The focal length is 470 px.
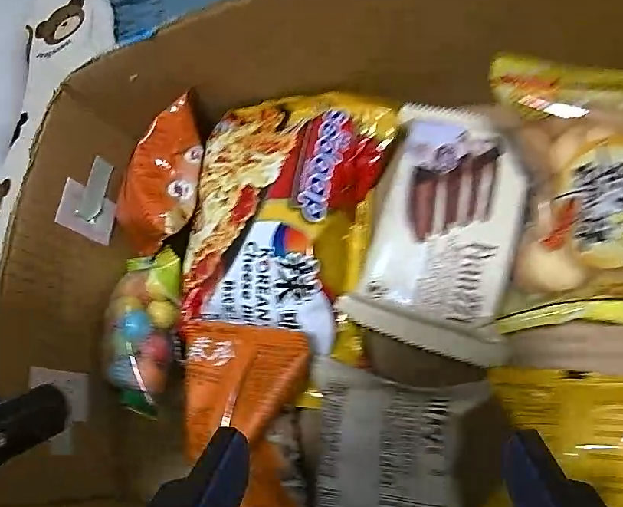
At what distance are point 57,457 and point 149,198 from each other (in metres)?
0.16

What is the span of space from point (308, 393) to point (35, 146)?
0.685ft

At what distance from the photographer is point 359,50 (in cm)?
21.9

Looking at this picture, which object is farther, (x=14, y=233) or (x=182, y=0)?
(x=182, y=0)

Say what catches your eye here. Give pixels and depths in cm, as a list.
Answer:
- cardboard box (395, 23): 20.0 cm
- noodle pack (280, 207): 22.8 cm
- grey pack (395, 468): 17.5 cm
- white biscuit pack (448, 222): 20.3 cm

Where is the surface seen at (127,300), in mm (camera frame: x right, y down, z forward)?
(-106, 24, 256)

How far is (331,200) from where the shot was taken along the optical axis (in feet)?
0.74

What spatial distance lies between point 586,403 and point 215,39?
236mm

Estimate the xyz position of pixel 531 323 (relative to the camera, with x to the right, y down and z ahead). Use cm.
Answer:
(9.4, 2.9, 18.5)

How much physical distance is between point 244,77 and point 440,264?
5.72 inches

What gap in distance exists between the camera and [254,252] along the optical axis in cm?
22.8

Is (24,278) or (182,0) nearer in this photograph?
(24,278)

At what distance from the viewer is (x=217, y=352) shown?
22.5cm

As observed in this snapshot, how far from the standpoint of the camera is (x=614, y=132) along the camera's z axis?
0.514 feet

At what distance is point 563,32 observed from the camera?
18.1 cm

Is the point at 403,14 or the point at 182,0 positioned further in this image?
the point at 182,0

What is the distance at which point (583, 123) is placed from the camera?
16.2 cm

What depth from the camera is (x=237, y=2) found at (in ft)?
0.66
